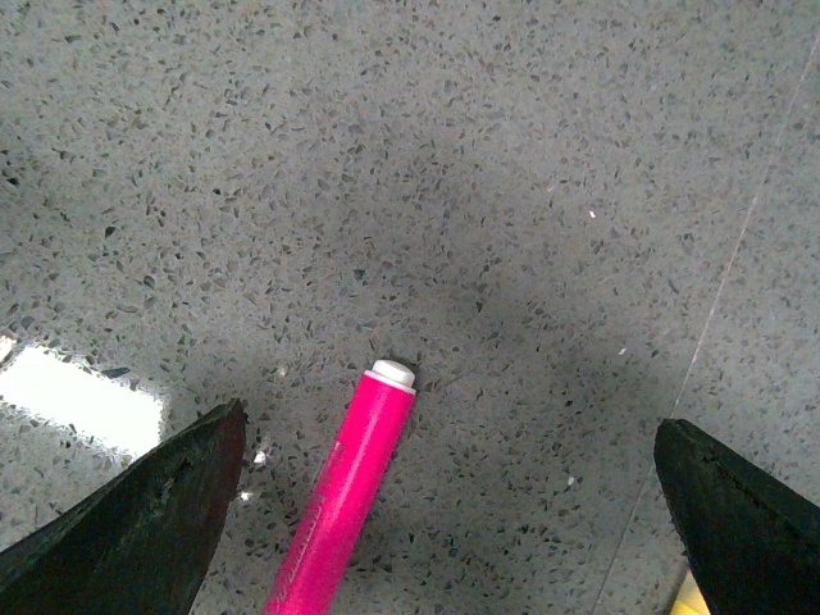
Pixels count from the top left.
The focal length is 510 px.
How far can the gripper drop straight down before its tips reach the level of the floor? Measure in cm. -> 3.7 cm
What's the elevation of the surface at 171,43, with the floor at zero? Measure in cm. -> 0.0 cm
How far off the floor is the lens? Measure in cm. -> 13.4 cm
